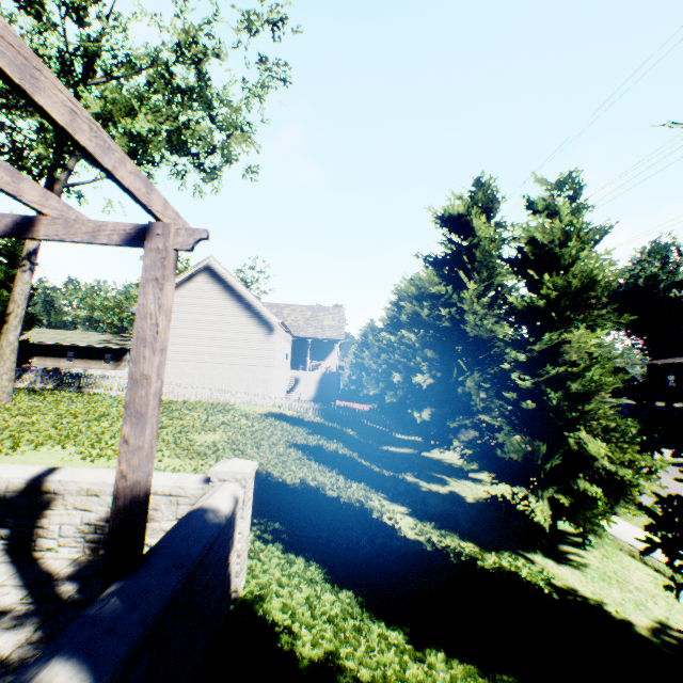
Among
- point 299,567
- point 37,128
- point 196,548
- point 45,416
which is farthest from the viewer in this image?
point 37,128

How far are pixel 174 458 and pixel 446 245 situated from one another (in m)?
11.9

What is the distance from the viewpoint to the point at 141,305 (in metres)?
2.27

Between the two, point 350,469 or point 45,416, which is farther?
point 45,416

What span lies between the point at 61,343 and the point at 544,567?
56750 millimetres

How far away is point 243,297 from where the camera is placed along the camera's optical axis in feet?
82.8

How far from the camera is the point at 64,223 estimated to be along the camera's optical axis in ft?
7.75

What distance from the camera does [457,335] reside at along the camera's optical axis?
1345 centimetres

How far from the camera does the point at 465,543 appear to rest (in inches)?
299

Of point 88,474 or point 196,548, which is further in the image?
point 88,474

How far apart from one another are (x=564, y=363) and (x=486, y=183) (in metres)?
9.01

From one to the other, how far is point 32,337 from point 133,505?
199ft

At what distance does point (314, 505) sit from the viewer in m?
7.71

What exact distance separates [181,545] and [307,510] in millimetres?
5640

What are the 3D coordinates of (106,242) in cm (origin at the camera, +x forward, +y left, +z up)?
(236, 163, 68)

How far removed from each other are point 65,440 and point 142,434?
9.90 meters

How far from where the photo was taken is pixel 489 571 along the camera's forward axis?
6395 mm

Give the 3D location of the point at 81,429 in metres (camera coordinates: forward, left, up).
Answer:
(10.62, 8.08, -2.74)

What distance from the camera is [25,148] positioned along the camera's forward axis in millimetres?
13125

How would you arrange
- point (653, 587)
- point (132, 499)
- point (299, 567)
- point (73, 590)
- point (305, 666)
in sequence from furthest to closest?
1. point (653, 587)
2. point (299, 567)
3. point (305, 666)
4. point (73, 590)
5. point (132, 499)

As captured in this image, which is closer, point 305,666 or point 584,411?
point 305,666

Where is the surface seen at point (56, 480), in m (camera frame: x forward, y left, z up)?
(3.71, 3.10, -1.51)

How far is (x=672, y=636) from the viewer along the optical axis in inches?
202
